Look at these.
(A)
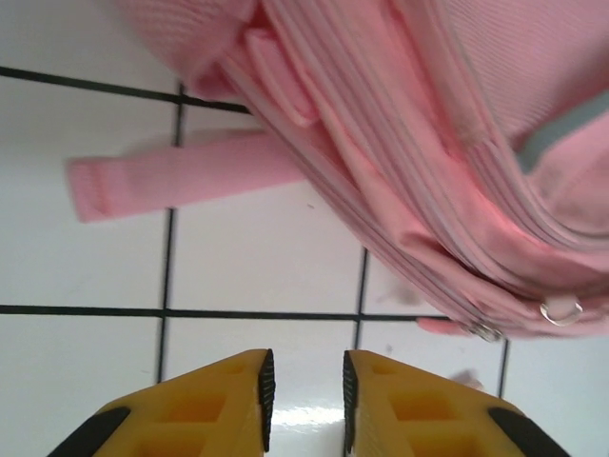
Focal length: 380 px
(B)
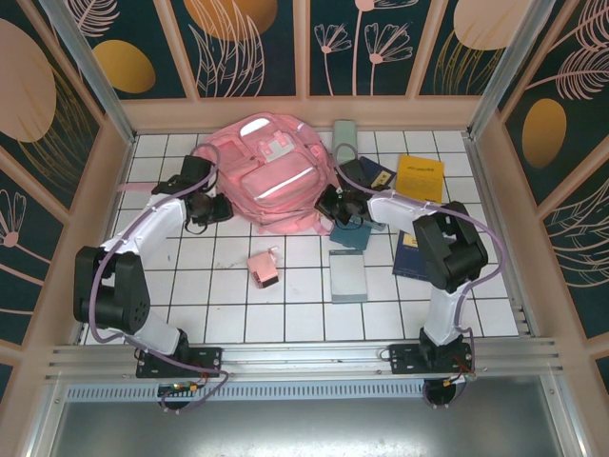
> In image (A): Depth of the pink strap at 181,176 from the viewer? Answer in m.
Around 0.174 m
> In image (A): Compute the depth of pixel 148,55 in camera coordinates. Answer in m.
Around 0.167 m
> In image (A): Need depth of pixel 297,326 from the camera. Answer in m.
Around 0.194 m
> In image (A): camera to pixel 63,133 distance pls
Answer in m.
Around 0.161 m
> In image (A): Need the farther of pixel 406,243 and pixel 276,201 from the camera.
Pixel 276,201
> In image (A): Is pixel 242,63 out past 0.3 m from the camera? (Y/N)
N
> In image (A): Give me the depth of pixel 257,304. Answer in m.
Around 0.188 m
